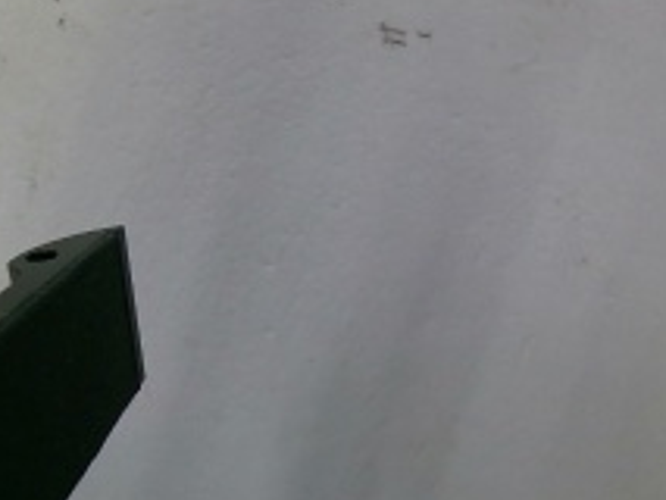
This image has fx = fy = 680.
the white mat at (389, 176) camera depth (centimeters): 20.6
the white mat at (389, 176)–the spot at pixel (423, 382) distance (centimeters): 6.5
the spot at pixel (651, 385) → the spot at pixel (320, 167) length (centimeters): 12.3
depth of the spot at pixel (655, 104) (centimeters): 19.7
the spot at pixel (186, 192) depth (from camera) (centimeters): 21.2
